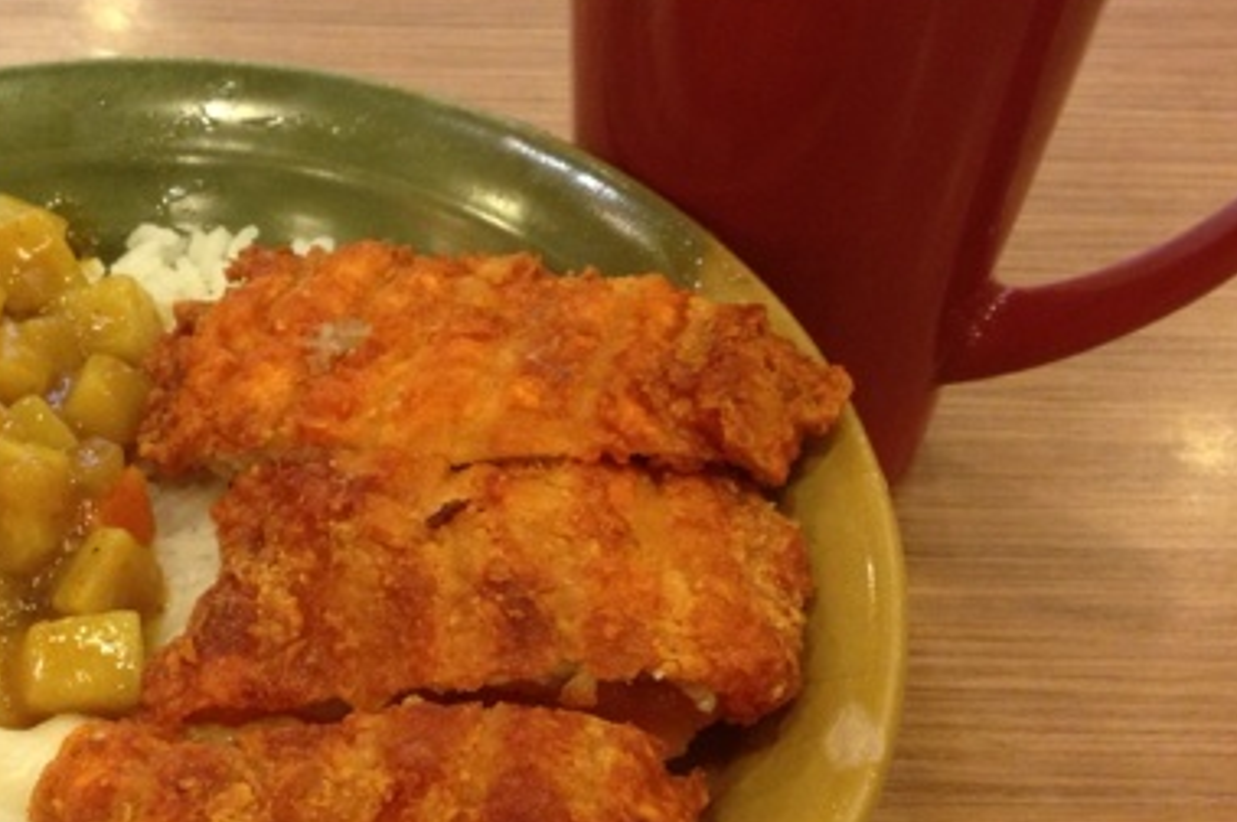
Input: Along the viewing direction, how far away is the fried chicken cutlet at (478, 366)?
Output: Around 36 centimeters.
Input: Can you estimate how long the fried chicken cutlet at (478, 366) is?
Output: Around 10 centimeters.
